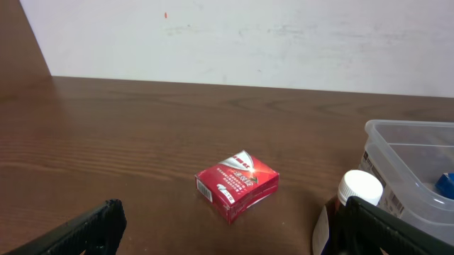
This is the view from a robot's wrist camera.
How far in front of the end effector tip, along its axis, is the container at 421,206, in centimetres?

That'd be 8.5 cm.

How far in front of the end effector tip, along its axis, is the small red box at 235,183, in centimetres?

That'd be 15.0 cm.

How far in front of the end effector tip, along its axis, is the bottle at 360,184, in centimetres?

That'd be 7.4 cm.

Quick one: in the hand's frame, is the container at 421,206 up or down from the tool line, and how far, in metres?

The gripper's vertical error to the container at 421,206, expressed in its own frame, is 0.083 m down.

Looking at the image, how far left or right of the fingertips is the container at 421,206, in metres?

0.176 m right to line up with the container at 421,206.

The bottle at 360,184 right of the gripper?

Yep

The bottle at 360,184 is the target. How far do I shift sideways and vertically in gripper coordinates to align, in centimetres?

The in-plane displacement from the gripper axis to the bottle at 360,184 amounts to 10.6 cm right and 4.9 cm down.

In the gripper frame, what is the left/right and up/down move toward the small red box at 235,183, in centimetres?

The sideways and vertical offset from the gripper's axis to the small red box at 235,183 is 0.9 cm right and 11.1 cm down.

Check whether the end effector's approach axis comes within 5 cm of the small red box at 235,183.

Nope

